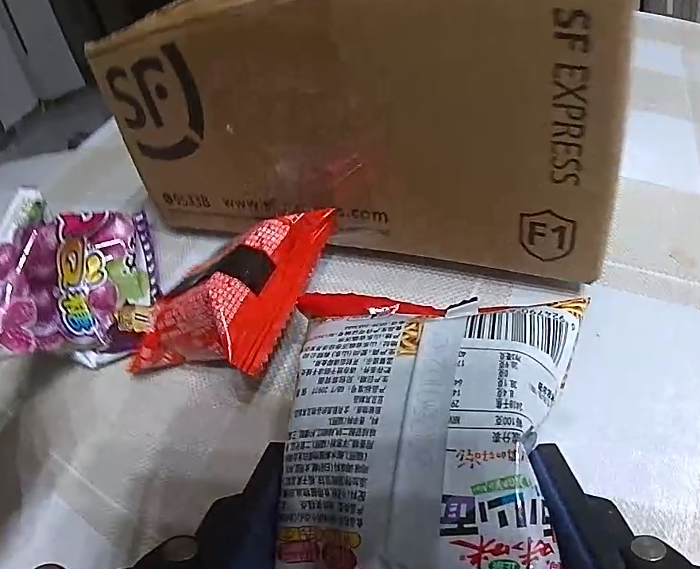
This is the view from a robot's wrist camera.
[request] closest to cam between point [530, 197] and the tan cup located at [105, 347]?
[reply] Tan cup not visible.
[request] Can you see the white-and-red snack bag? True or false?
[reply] True.
